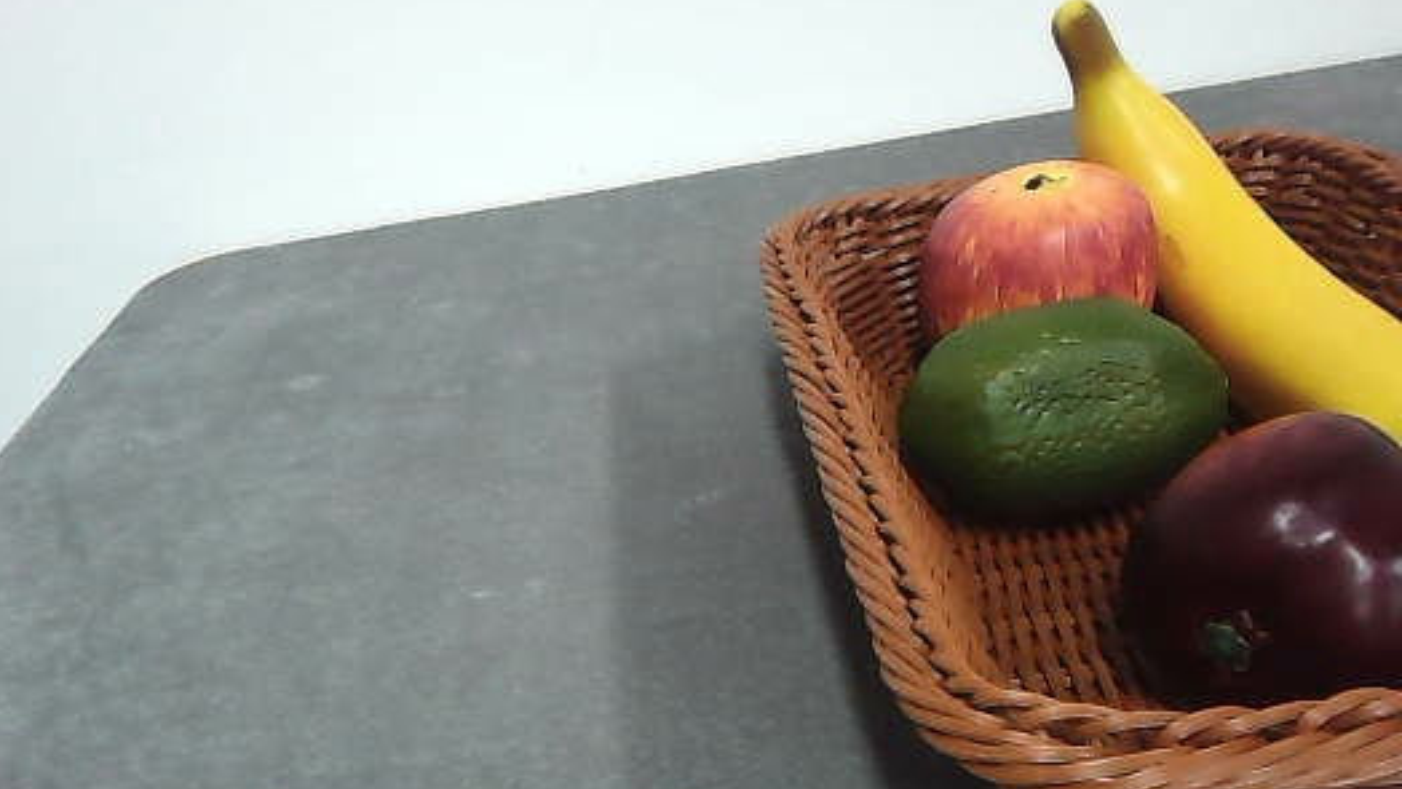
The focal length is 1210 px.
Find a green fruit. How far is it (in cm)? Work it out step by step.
Pixel: (1066, 405)
Endpoints: (1044, 305), (1083, 509)
Apparent size = sqrt((1083 - 1044)**2 + (509 - 305)**2) = 208 px
Physical size ~ 5.6 cm
Distance = focal length * physical size / apparent size = 1210 * 5.6 / 208 = 32.6 cm
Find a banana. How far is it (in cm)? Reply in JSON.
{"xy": [1298, 338], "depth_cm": 32.5}
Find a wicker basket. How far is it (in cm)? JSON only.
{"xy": [964, 678], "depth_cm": 21.2}
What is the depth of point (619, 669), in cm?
33.2
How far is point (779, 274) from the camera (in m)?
0.392
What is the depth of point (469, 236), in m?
0.681
